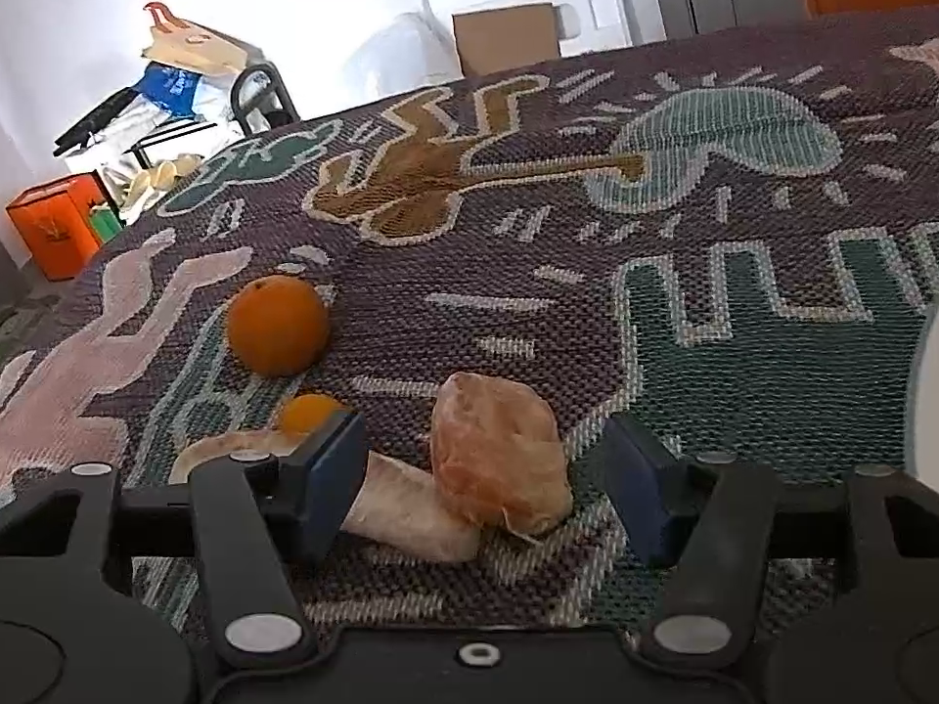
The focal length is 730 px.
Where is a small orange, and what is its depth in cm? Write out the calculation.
Location: (277, 320)
Endpoints: (249, 283), (304, 369)
Size in the image = √((304 - 249)² + (369 - 283)²) = 102 px
Physical size ≈ 4.0 cm
Depth = focal length × physical size / size in the image = 730 × 4.0 / 102 = 28.6 cm
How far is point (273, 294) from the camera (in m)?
0.27
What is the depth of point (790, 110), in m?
0.31
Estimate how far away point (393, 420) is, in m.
0.24
